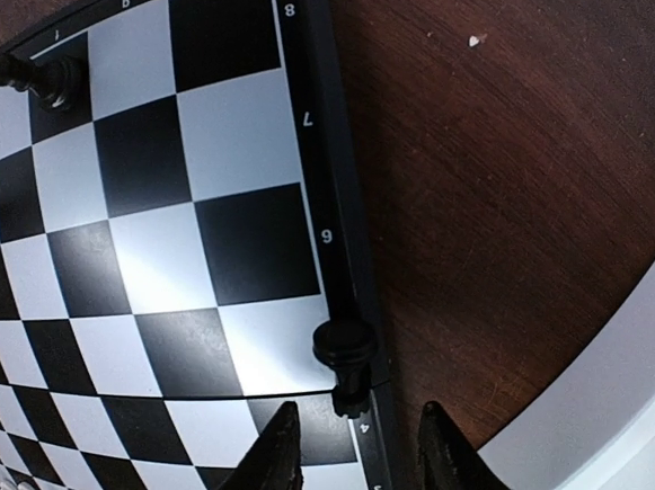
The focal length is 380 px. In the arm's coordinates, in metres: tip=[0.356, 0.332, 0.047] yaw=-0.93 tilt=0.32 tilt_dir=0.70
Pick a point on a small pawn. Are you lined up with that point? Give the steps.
Small pawn: at (56, 81)
Spot straight below the gripper: (360, 405)
Offset right in the picture ≈ -0.090 m
Offset up in the picture ≈ 0.098 m
Picture right, in the arm's axes = (cos(yaw), sin(yaw)) = (cos(-0.93), sin(-0.93)) = (0.598, -0.802)
Picture up, in the arm's axes = (-sin(yaw), cos(yaw)) = (0.802, 0.598)
Move = offset right × picture right + offset up × picture up = -0.090 × (0.598, -0.802) + 0.098 × (0.802, 0.598) = (0.025, 0.131) m
New position = tip + move = (0.356, 0.332) + (0.025, 0.131) = (0.381, 0.463) m
Length of the move = √(0.025² + 0.131²) = 0.133 m
Lined up (within 0.02 m)? 0.133 ≥ 0.02, so no
